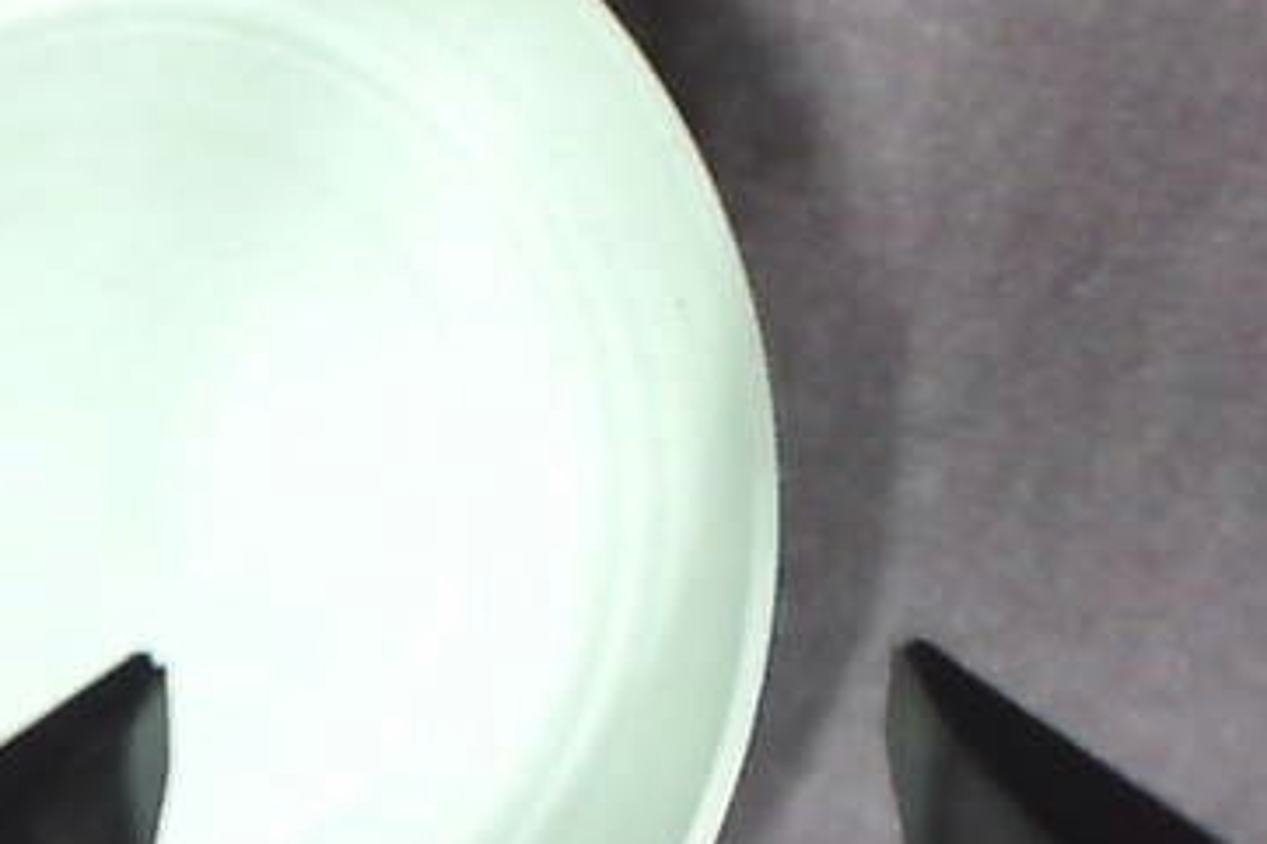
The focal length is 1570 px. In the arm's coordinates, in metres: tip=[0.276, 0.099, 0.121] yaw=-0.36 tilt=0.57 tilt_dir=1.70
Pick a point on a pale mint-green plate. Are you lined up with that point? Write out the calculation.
Pale mint-green plate: pixel (75, 436)
Spot straight below the gripper: (700, 635)
Error right in the picture ≈ -0.096 m
Error up in the picture ≈ 0.025 m
Picture right, in the arm's axes = (cos(yaw), sin(yaw)) = (cos(-0.36), sin(-0.36)) = (0.936, -0.352)
Picture up, in the arm's axes = (-sin(yaw), cos(yaw)) = (0.352, 0.936)
Move = error right × picture right + error up × picture up = -0.096 × (0.936, -0.352) + 0.025 × (0.352, 0.936) = (-0.081, 0.057) m
New position = tip + move = (0.276, 0.099) + (-0.081, 0.057) = (0.195, 0.156) m
Length of the move = √((-0.081)² + 0.057²) = 0.099 m
Lined up (within 0.02 m)? 0.099 ≥ 0.02, so no
